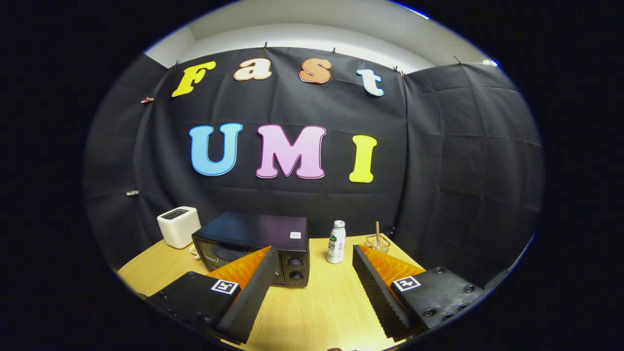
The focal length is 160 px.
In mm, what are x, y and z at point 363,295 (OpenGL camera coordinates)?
(136, -372, -327)

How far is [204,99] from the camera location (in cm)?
69.5

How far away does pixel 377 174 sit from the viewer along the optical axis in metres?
1.033

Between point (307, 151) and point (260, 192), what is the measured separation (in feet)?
1.257

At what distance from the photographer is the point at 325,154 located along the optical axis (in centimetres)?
93.1

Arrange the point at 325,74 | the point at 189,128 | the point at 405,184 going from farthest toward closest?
the point at 405,184 → the point at 325,74 → the point at 189,128

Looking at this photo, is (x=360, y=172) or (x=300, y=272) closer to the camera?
(x=300, y=272)

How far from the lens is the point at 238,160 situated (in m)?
0.816

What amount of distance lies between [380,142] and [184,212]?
1245 millimetres

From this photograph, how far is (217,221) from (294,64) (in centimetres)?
115.9

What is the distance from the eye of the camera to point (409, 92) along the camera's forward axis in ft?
3.251

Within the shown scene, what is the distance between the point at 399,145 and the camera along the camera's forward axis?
3.492 ft

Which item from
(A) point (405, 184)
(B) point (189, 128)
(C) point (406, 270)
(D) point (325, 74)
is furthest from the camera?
(A) point (405, 184)

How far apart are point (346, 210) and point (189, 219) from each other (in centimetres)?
89.5

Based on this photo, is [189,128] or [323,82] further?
[323,82]

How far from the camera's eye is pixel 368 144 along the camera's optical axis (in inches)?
39.02

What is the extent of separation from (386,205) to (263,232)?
0.945 meters

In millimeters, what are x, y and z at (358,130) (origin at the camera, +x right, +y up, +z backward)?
(271, 385, -966)

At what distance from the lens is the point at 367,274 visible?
3.76 inches

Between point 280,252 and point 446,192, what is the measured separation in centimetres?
112.4

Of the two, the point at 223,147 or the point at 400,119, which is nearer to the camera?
the point at 223,147

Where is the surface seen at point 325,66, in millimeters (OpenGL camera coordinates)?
(65, 950, -855)

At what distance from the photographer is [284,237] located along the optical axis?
40.7 cm
